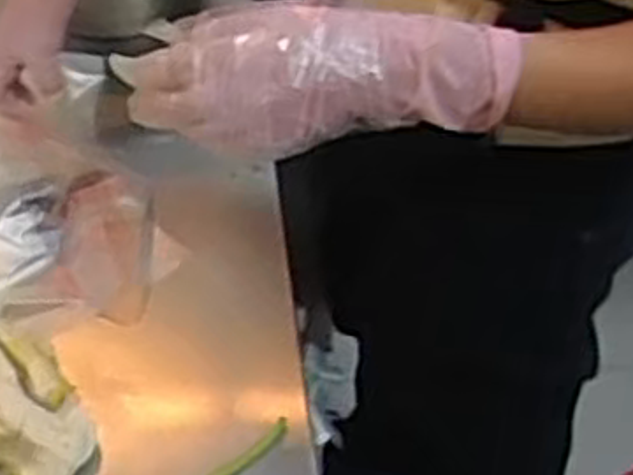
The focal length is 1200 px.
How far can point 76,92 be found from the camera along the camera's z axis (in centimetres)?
98.1

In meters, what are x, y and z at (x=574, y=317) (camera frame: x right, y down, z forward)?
(0.203, 0.064, 0.997)

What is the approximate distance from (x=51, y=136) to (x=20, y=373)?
0.210 m

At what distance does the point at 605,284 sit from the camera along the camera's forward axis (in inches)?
38.46

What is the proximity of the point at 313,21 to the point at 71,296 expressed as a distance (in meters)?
0.327

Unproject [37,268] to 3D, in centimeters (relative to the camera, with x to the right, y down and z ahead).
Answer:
(-21.1, 2.3, 89.3)

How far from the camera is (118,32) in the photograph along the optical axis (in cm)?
109.8

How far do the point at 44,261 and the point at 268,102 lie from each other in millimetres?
298

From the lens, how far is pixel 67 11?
944 mm

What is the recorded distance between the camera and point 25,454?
2.501 feet

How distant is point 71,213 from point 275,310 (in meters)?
0.217

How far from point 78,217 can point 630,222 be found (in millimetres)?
412

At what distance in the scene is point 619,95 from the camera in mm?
698

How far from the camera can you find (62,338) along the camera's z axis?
2.790 feet

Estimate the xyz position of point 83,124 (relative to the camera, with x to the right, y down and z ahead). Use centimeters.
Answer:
(-19.7, -9.6, 100.3)

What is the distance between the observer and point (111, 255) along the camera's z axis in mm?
904

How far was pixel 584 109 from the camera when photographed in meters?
0.703
